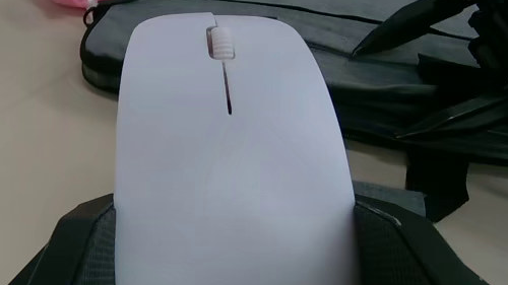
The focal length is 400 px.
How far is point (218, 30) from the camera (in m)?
0.116
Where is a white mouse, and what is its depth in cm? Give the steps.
Location: (239, 282)
Opposite edges: (113, 201), (352, 187)
Size in pixels = √((352 − 113)² + (201 − 187)²) = 239 px
Real size ≈ 5.3 cm
Distance = focal length × real size ÷ size in pixels = 400 × 5.3 ÷ 239 = 8.9 cm
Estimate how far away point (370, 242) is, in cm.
8.1
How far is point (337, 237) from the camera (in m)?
0.086
